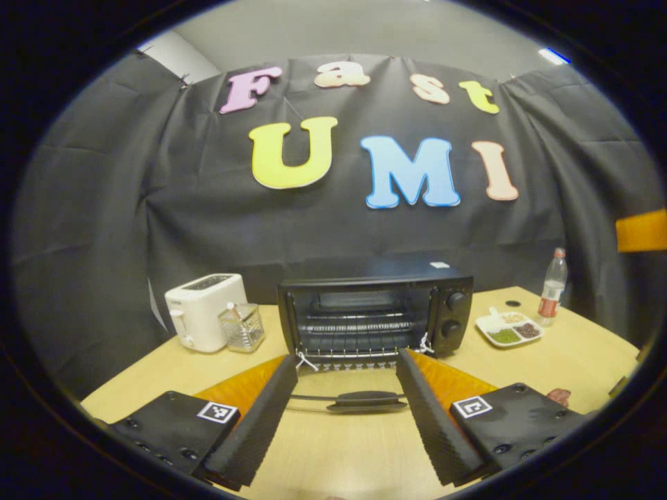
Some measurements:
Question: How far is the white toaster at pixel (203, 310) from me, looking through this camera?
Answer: 43 cm.

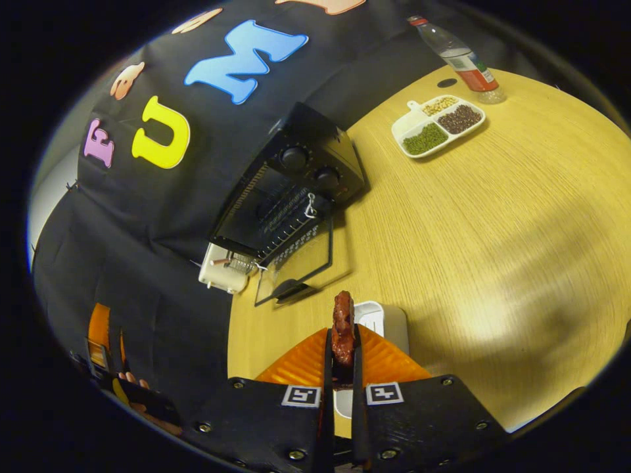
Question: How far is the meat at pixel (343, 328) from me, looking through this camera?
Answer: 11 cm.

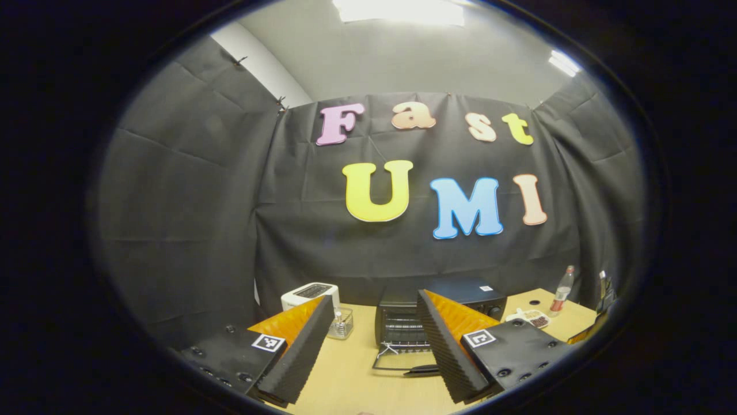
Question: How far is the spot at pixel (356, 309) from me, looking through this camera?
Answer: 74 cm.

